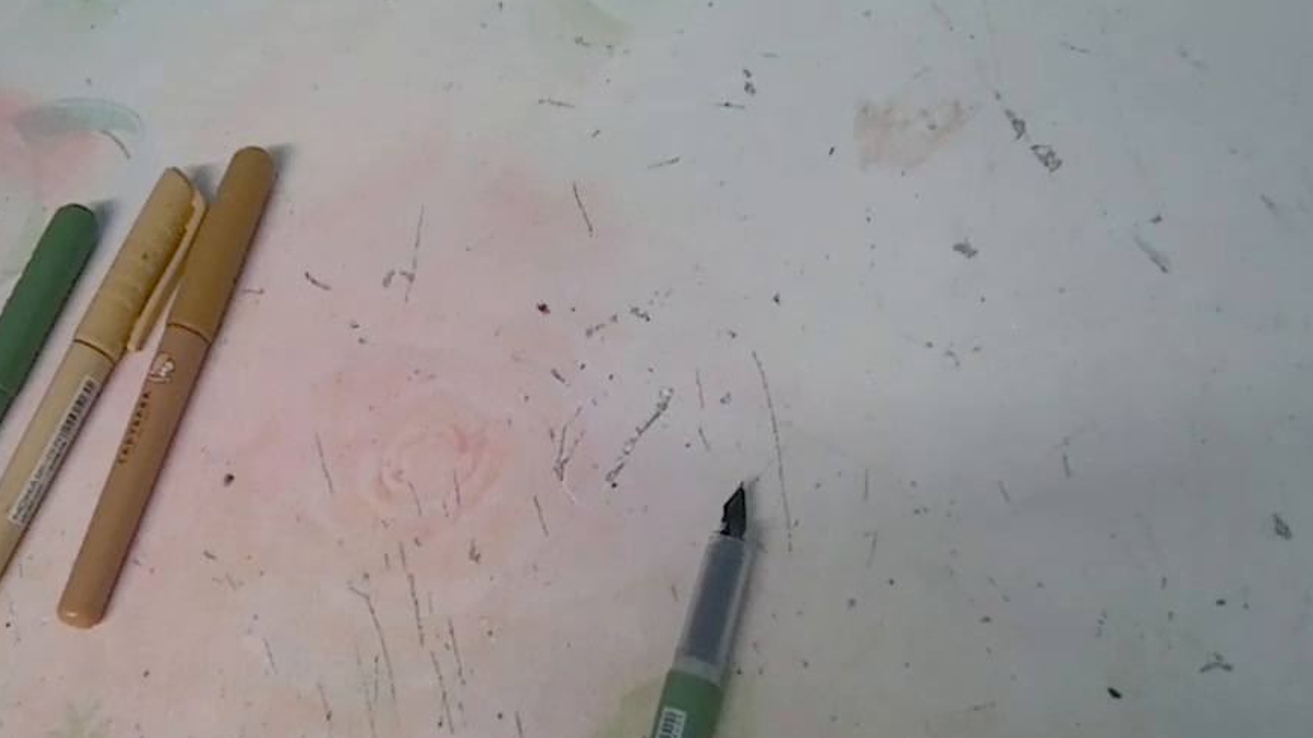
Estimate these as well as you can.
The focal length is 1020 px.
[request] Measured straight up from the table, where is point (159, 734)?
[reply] It's 0.0 inches up.
